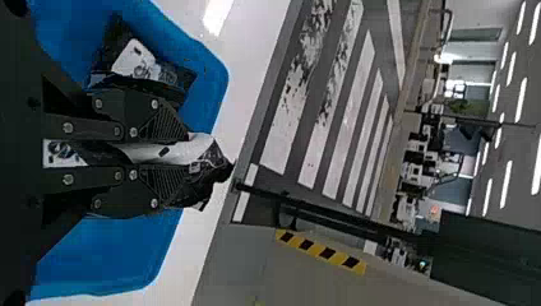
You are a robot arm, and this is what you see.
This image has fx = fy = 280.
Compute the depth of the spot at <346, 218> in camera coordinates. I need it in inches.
58.1 inches

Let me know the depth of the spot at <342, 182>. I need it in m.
3.908 metres

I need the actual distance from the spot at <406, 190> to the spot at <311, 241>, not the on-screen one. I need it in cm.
813.5 centimetres

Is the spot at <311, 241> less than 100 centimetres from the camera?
no

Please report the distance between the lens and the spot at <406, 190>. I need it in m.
9.260 metres

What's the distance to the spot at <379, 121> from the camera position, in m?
5.194 metres

